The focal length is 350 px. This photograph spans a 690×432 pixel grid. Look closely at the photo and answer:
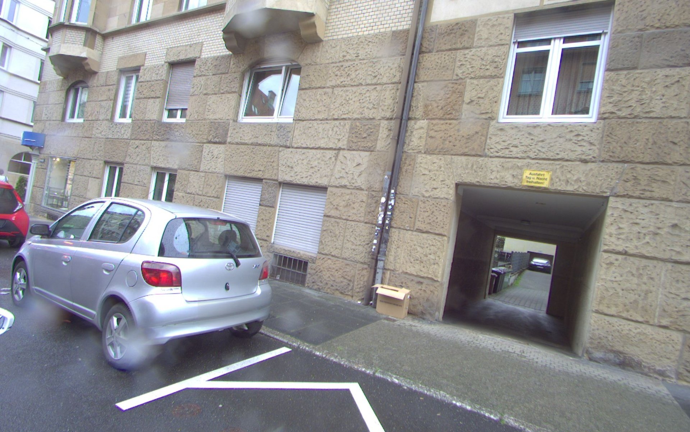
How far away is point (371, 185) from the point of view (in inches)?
276

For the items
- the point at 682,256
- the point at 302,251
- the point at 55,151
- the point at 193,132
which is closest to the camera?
the point at 682,256

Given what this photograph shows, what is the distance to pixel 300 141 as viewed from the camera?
8038 millimetres

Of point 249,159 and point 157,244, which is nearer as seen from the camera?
point 157,244

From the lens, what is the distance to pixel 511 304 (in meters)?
14.5

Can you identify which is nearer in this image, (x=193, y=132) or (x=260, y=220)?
(x=260, y=220)

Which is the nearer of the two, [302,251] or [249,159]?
[302,251]

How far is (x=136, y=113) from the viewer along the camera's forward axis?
1160 cm

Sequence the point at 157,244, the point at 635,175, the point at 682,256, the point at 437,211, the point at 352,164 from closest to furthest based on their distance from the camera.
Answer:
the point at 157,244 → the point at 682,256 → the point at 635,175 → the point at 437,211 → the point at 352,164

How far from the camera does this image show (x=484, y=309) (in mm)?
11411

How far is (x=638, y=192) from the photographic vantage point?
4.91 m

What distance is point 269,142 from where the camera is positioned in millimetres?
8460

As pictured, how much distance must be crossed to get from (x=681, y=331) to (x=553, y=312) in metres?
9.44

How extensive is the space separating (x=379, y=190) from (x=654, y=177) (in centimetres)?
413

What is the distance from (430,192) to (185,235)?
14.0 ft

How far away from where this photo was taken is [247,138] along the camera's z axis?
29.2ft

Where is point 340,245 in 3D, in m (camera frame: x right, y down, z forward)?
(-0.12, 0.39, 7.26)

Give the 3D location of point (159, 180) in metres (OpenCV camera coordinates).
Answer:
(-5.97, -1.39, 11.33)

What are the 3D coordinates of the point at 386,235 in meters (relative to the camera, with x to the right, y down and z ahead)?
(0.75, 0.19, 6.65)

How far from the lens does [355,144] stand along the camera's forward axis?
7.27m

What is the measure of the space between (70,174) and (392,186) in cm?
1510

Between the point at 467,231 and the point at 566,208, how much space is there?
3.35 meters

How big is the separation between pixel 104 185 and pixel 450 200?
1226cm
